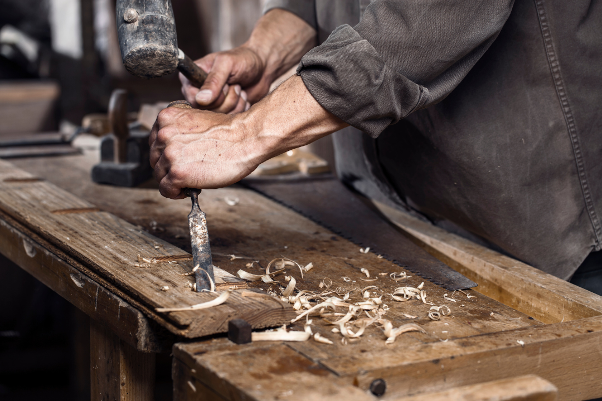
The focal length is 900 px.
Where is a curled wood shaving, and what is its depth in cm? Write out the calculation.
Location: (200, 306)
Opposite edges: (157, 311), (229, 296)
Apparent size = sqrt((229 - 157)**2 + (311 - 296)**2) = 74 px
Physical size ~ 7.8 cm
Distance = focal length * physical size / apparent size = 900 * 7.8 / 74 = 94.9 cm
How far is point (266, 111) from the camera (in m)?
1.069
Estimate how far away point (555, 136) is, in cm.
120.3
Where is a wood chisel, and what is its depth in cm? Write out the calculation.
Location: (198, 234)
Opposite edges: (180, 100), (209, 289)
Apparent size = sqrt((209 - 180)**2 + (289 - 100)**2) = 191 px
Physical size ~ 22.3 cm
Distance = focal length * physical size / apparent size = 900 * 22.3 / 191 = 105.1 cm
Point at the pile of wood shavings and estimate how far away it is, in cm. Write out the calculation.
Location: (335, 301)
Opposite edges: (237, 274), (448, 314)
Apparent size = sqrt((448 - 237)**2 + (314 - 274)**2) = 215 px
Physical size ~ 24.1 cm
Distance = focal length * physical size / apparent size = 900 * 24.1 / 215 = 100.9 cm
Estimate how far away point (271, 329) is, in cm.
94.5
